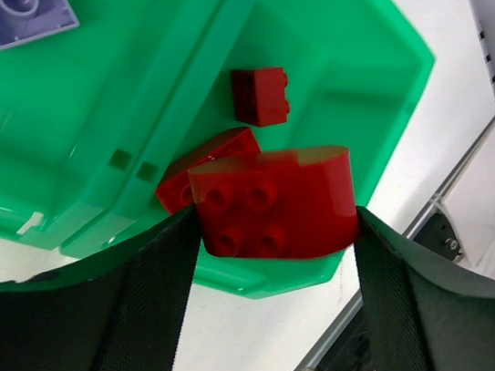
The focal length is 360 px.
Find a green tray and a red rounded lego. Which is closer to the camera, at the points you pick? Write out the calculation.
Green tray: at (374, 56), depth ≈ 20.3 cm
Red rounded lego: at (273, 200), depth ≈ 11.0 cm
Comparison: 11.0 < 20.3
Answer: red rounded lego
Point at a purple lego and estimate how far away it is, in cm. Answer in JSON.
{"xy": [27, 2], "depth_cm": 14.1}
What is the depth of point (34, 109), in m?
0.166
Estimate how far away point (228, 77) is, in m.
0.213
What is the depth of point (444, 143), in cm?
35.6
